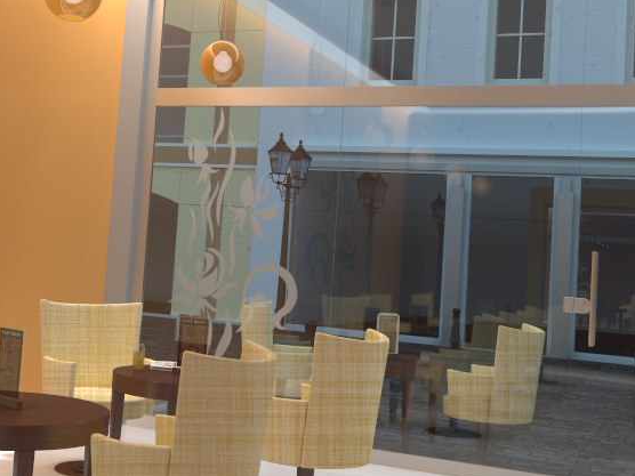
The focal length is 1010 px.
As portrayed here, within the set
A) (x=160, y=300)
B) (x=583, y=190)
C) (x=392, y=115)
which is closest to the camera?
(x=583, y=190)

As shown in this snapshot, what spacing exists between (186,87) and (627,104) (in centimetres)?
321

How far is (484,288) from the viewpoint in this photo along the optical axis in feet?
22.9

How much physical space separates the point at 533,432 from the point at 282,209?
2.30 m

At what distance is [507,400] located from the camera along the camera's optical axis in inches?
271

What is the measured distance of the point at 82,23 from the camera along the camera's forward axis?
7340mm

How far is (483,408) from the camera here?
22.8ft

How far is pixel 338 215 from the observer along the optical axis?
24.1 ft

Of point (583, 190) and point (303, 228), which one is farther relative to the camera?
point (303, 228)

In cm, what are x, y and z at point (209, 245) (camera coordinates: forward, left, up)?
(766, 82, -6)

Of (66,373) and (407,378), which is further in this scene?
(407,378)

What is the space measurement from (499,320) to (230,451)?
11.8 feet

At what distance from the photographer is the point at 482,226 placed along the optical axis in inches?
275

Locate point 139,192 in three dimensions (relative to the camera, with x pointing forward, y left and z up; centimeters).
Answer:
(788, 140, 36)

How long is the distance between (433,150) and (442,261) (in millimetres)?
777

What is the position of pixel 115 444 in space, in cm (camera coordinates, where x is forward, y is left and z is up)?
(360, 72, -74)

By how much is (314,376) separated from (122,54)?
3.89 meters

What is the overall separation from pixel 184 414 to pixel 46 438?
0.61 metres

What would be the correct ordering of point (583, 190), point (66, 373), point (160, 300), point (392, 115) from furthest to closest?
point (160, 300)
point (392, 115)
point (583, 190)
point (66, 373)

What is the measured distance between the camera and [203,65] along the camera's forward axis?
259 inches

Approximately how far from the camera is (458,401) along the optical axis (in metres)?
7.00

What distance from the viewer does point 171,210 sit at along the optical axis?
7.79m

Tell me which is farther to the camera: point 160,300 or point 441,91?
point 160,300
